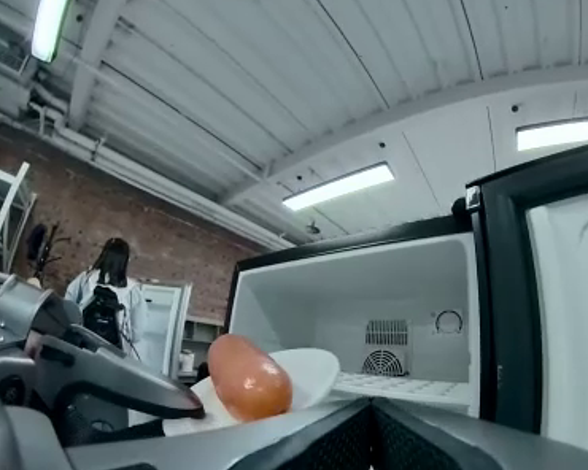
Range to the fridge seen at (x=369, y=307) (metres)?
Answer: 0.43 metres
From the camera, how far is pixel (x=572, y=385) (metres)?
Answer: 0.05 metres
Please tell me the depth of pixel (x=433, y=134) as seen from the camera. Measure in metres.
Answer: 1.76 metres
